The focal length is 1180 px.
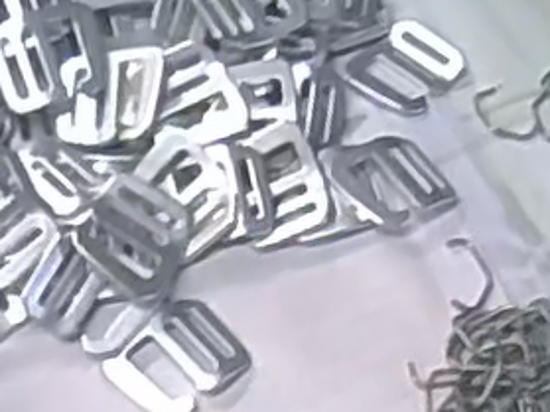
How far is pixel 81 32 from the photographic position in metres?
0.487

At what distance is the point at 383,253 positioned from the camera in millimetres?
475

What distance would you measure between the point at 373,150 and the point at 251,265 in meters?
0.072

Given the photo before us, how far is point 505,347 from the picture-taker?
451 mm

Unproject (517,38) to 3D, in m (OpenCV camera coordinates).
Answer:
(0.111, -0.077, 0.540)

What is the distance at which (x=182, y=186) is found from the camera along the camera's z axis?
47.3cm

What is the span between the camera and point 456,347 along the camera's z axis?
0.454 metres

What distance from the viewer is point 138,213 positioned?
0.463 metres

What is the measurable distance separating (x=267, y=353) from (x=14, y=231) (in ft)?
0.347

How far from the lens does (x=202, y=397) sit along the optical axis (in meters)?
0.440

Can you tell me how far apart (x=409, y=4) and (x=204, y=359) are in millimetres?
202

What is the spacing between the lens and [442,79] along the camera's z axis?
522 millimetres

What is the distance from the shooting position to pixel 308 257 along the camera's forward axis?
0.471 m

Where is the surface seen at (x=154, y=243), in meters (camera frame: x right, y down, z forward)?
(-0.047, 0.014, 0.460)

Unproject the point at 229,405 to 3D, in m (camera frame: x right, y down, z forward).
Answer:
(-0.017, 0.074, 0.440)
